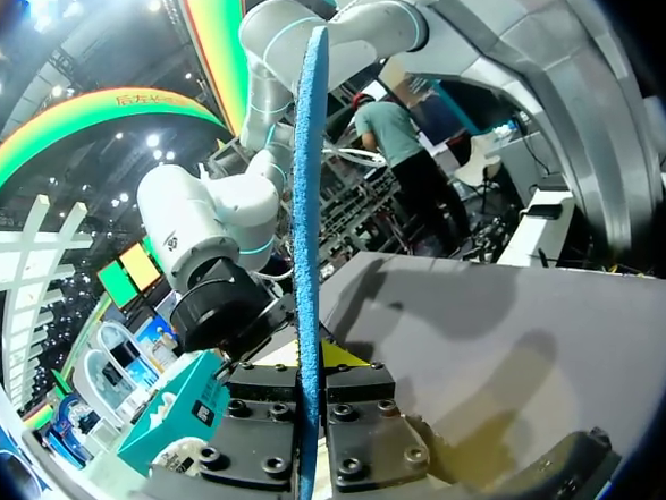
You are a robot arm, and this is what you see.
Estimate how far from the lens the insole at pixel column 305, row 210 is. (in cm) 7
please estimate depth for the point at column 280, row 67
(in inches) 10
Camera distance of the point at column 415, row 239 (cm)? 264
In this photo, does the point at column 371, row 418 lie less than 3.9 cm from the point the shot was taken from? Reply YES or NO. NO.
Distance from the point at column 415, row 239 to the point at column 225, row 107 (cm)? 512
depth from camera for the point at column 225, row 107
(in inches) 178
